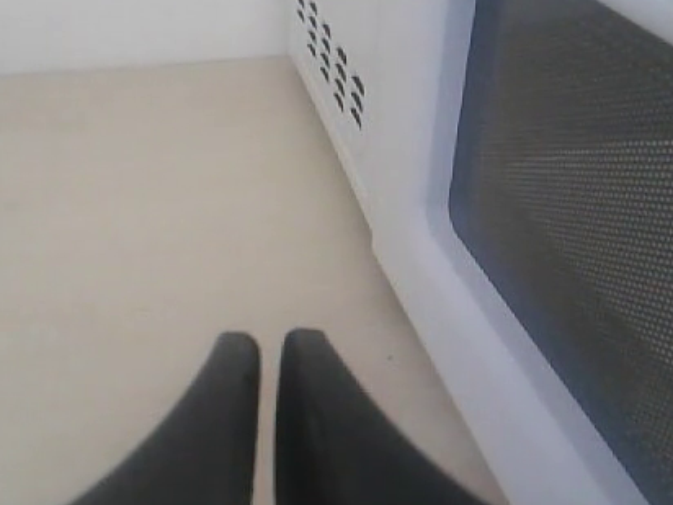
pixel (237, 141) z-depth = 16.7 inches.
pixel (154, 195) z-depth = 14.9 inches.
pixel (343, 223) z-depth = 14.2 inches.
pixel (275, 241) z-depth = 13.7 inches.
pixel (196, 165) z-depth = 15.8 inches.
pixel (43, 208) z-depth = 14.6 inches.
